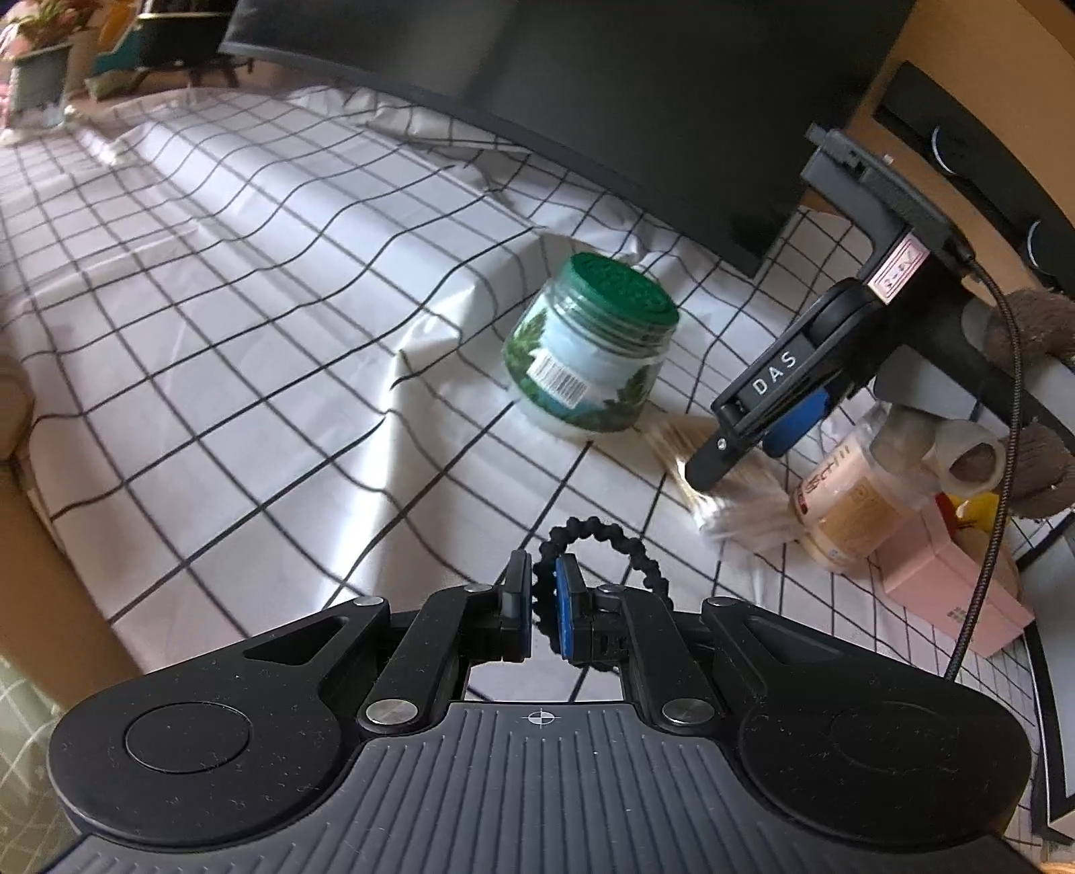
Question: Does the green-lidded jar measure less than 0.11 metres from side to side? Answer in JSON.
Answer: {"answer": true}

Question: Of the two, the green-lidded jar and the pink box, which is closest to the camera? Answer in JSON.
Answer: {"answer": "green-lidded jar"}

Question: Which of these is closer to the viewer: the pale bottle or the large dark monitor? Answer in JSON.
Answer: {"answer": "pale bottle"}

